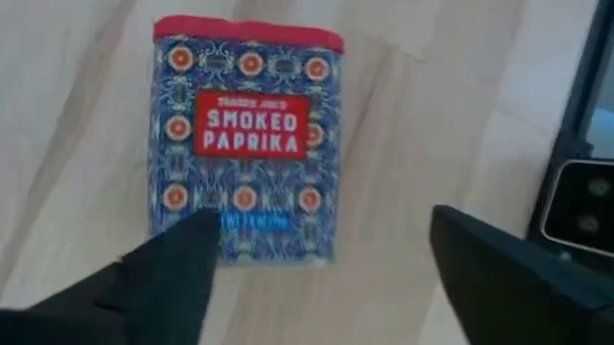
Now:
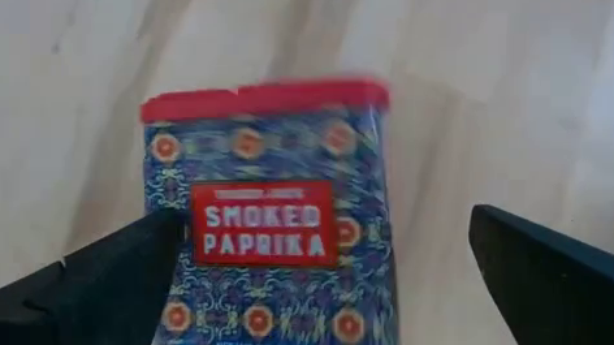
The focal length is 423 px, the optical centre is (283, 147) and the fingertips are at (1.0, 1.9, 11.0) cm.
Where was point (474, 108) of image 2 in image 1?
[409, 60]
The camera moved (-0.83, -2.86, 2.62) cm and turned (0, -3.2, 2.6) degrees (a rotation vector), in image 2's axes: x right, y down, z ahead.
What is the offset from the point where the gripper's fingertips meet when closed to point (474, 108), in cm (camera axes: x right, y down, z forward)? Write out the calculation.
Match in image 1: (409, 60)
Lens distortion: small
With the camera's turn undone = (409, 60) rotated by (0, 3.2, -2.6) degrees = (431, 52)
Parallax in y = 52 - 108 = -56 px
Pixels from centre = 52 - 147 = -95 px
Depth = (focal length * move down - pixels from centre * move ahead) / parallax = (423 * (-2.86) - (-95) * 2.62) / (-56) = (-1209.78 - (-248.9)) / (-56) = -960.88 / (-56) = 17.2 cm
Right of the camera = (x - centre x) * depth / focal length = (474 - 283) * 17.2 / 423 = 7.8 cm
Down from the camera = (y - centre y) * depth / focal length = (108 - 147) * 17.2 / 423 = -1.6 cm
From the fingertips = (right, down, depth) - fingertips = (7.8, -1.6, 17.2) - (1.0, 1.9, 11.0) = (6.8, -3.5, 6.2) cm
Between the fingers? no
